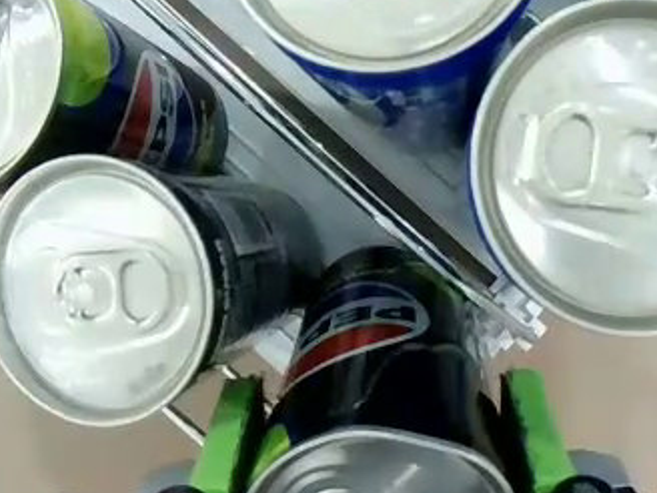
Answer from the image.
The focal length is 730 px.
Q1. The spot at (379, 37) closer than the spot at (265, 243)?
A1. Yep

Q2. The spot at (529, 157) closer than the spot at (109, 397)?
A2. Yep

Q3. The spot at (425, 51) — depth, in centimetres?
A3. 10.6

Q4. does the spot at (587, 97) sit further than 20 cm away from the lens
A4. Nope

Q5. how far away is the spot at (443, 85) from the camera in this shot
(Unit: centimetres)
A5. 11.8

